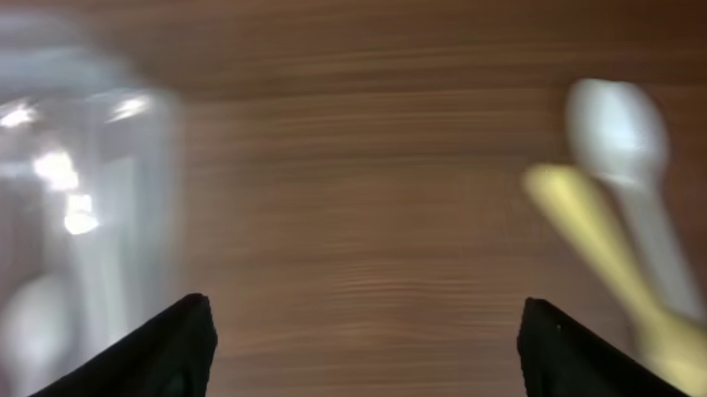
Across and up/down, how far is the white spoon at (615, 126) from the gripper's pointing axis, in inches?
5.7 in right; 0.8 in down
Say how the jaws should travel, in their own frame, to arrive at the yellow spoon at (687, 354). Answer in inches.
7.0 in right; 5.2 in down; 4.2 in forward
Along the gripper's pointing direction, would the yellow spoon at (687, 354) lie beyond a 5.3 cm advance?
Yes
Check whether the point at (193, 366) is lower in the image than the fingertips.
Yes
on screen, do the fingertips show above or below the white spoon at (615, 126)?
Below
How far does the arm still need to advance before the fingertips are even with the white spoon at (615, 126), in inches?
6.8 in
